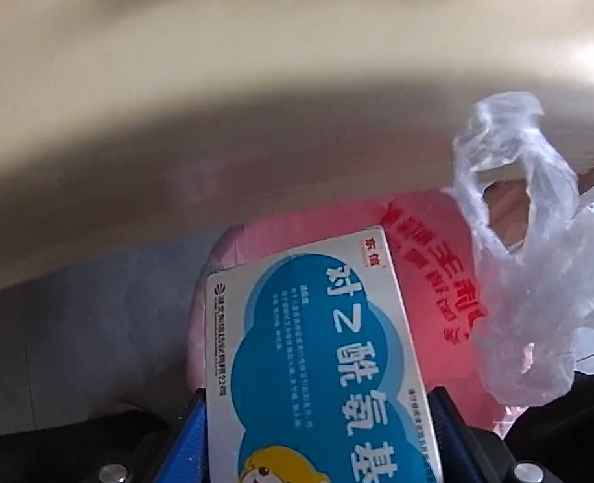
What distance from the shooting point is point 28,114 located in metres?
0.103

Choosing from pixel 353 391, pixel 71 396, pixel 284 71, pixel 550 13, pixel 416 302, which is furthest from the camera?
pixel 71 396

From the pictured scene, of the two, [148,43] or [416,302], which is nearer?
[148,43]

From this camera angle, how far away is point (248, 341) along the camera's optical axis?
10.7cm

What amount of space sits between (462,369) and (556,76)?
273 millimetres

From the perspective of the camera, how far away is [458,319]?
34.5 centimetres

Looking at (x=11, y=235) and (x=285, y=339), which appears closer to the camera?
(x=285, y=339)

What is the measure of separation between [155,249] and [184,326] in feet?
0.420

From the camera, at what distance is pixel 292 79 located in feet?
0.371

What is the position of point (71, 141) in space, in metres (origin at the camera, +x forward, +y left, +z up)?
(0.108, 0.070, 0.033)

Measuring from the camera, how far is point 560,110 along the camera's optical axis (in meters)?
0.140

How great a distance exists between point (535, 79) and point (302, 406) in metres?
0.142

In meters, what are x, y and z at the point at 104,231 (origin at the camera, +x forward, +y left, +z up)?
(0.152, 0.080, 0.006)

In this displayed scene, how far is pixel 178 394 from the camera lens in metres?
0.509

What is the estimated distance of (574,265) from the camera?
0.273 ft

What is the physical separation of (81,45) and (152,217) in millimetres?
75

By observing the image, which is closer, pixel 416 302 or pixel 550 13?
pixel 550 13

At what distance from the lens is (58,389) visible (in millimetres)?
502

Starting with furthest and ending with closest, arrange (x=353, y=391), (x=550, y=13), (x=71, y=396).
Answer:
(x=71, y=396) > (x=550, y=13) > (x=353, y=391)

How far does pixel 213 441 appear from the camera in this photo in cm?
9.2

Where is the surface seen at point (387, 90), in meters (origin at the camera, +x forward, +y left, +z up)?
(0.123, -0.029, 0.050)

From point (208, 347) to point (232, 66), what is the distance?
3.26 inches

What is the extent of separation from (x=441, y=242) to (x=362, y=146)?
0.726 feet
